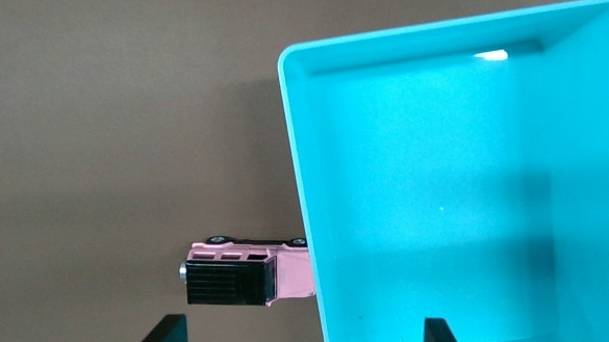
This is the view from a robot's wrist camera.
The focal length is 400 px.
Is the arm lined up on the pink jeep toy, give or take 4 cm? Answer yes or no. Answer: no
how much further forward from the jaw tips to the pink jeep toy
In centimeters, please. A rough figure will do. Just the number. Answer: 19
